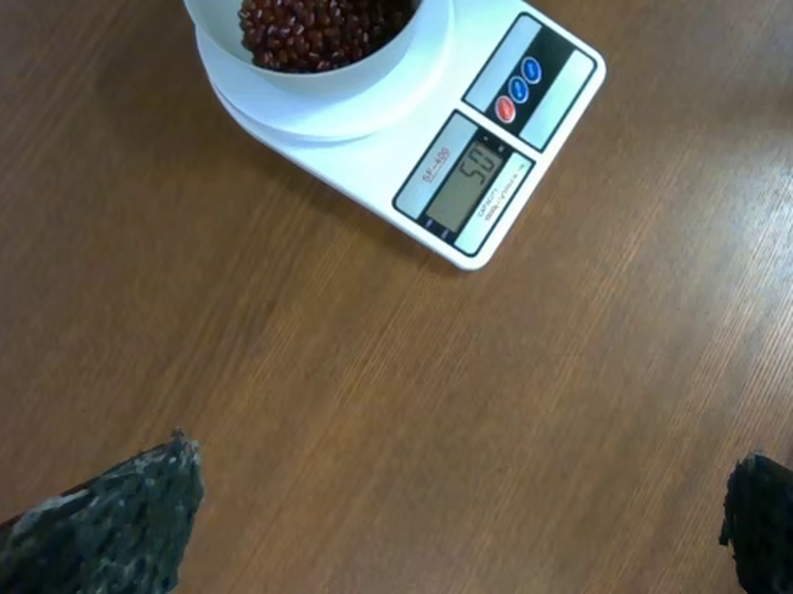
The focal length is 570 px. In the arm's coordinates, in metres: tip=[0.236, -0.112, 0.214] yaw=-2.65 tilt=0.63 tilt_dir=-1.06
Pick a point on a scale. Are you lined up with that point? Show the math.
Scale: pixel (434, 145)
Where the gripper would land, going straight down: (477, 411)
Gap right in the image ≈ -0.025 m
Gap up in the image ≈ 0.147 m
Image right, in the arm's axes = (cos(yaw), sin(yaw)) = (cos(-2.65), sin(-2.65)) = (-0.882, -0.472)
Image up, in the arm's axes = (-sin(yaw), cos(yaw)) = (0.472, -0.882)
Move = gap right × image right + gap up × image up = -0.025 × (-0.882, -0.472) + 0.147 × (0.472, -0.882) = (0.091, -0.118) m
New position = tip + move = (0.236, -0.112) + (0.091, -0.118) = (0.327, -0.230) m
Length of the move = √(0.091² + (-0.118)²) = 0.149 m
Lined up (within 0.02 m)? 0.149 ≥ 0.02, so no
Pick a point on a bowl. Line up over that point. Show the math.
Bowl: pixel (217, 2)
Where the gripper would land, going straight down: (477, 411)
Gap right in the image ≈ -0.133 m
Gap up in the image ≈ 0.204 m
Image right, in the arm's axes = (cos(yaw), sin(yaw)) = (cos(-2.65), sin(-2.65)) = (-0.882, -0.472)
Image up, in the arm's axes = (-sin(yaw), cos(yaw)) = (0.472, -0.882)
Move = gap right × image right + gap up × image up = -0.133 × (-0.882, -0.472) + 0.204 × (0.472, -0.882) = (0.214, -0.117) m
New position = tip + move = (0.236, -0.112) + (0.214, -0.117) = (0.450, -0.229) m
Length of the move = √(0.214² + (-0.117)²) = 0.244 m
Lined up to begin with (within 0.02 m)? 0.244 ≥ 0.02, so no
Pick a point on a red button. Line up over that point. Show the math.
Red button: pixel (503, 105)
Where the gripper would land, going straight down: (477, 411)
Gap right in the image ≈ 0.014 m
Gap up in the image ≈ 0.173 m
Image right, in the arm's axes = (cos(yaw), sin(yaw)) = (cos(-2.65), sin(-2.65)) = (-0.882, -0.472)
Image up, in the arm's axes = (-sin(yaw), cos(yaw)) = (0.472, -0.882)
Move = gap right × image right + gap up × image up = 0.014 × (-0.882, -0.472) + 0.173 × (0.472, -0.882) = (0.069, -0.159) m
New position = tip + move = (0.236, -0.112) + (0.069, -0.159) = (0.305, -0.271) m
Length of the move = √(0.069² + (-0.159)²) = 0.173 m
Lined up to begin with (within 0.02 m)? 0.173 ≥ 0.02, so no
